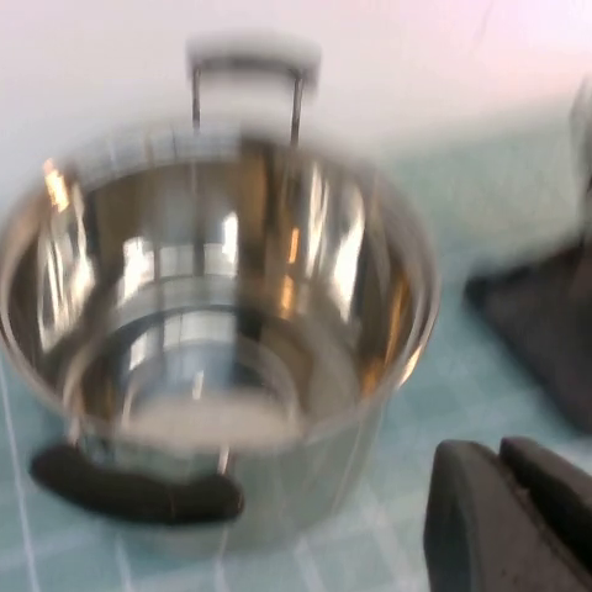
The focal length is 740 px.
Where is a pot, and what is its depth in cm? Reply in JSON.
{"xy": [215, 292], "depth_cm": 55.2}
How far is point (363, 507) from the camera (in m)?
0.447
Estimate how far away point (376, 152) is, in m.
0.694
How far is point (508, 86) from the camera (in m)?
0.693
